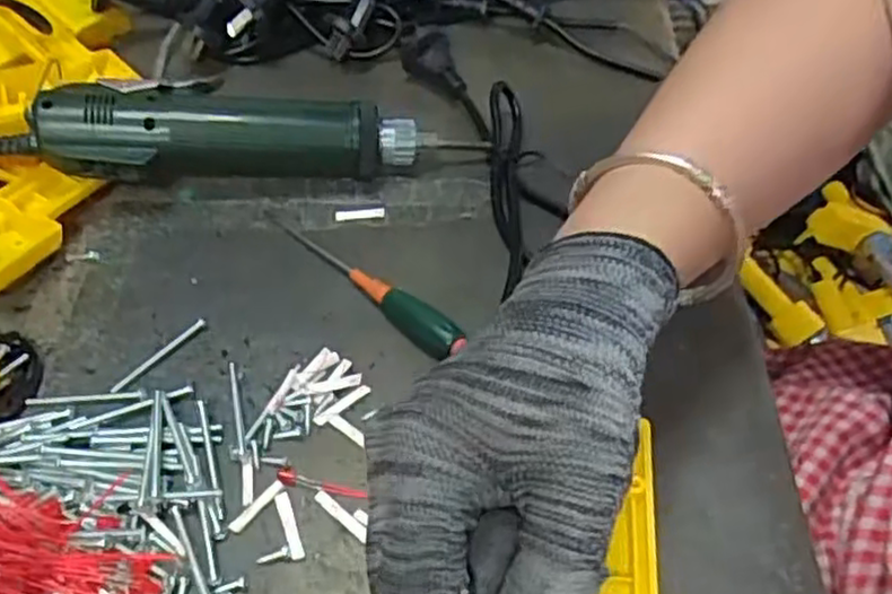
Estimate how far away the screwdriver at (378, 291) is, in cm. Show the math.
Edge pixels: (284, 225), (448, 356)
Real span parallel to the image plane: about 10.9 cm
Span in the image = sqrt((448 - 284)^2 + (356 - 225)^2) = 210 px
Focal length: about 780 px
Depth = focal length * real span / span in the image = 780 * 10.9 / 210 = 40.5 cm
